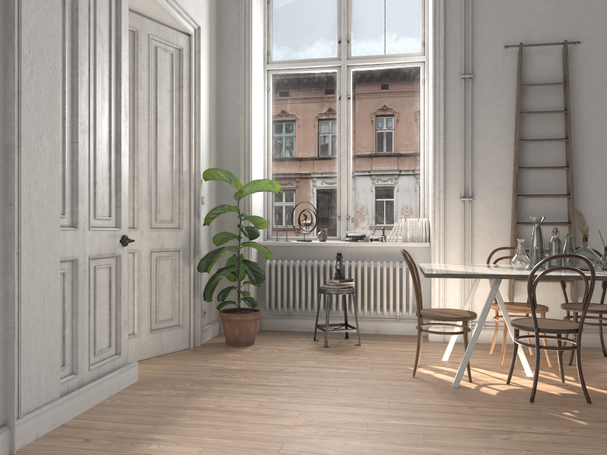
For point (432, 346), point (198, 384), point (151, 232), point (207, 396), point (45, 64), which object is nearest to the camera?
point (45, 64)

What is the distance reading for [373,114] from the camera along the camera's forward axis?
18.5 ft

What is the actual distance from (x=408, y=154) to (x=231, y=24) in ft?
7.47

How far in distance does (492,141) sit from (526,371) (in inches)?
86.2

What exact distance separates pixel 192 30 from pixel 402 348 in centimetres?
343

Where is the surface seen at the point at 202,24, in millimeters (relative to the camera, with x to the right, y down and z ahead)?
(-959, -1969, 4985)

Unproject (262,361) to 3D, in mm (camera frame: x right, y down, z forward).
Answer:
(-332, 1046, 4239)

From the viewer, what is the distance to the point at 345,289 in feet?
15.8

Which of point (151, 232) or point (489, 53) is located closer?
point (151, 232)

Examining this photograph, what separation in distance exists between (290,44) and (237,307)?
9.60ft

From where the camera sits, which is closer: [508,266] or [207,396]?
[207,396]

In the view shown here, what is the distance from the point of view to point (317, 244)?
5449 mm

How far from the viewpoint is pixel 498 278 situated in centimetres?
334

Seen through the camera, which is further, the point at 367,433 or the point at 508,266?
the point at 508,266

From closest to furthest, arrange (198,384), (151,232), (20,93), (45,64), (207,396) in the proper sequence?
(20,93) < (45,64) < (207,396) < (198,384) < (151,232)

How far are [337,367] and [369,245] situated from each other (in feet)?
5.32

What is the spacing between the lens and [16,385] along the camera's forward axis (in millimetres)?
2547

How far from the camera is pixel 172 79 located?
4568 millimetres

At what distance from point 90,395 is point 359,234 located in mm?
3089

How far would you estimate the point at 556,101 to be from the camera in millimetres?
4853

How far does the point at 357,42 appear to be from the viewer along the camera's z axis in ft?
18.6

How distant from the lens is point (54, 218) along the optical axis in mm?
2834

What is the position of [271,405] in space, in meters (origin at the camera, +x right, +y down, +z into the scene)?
(-0.19, 1.05, 3.17)
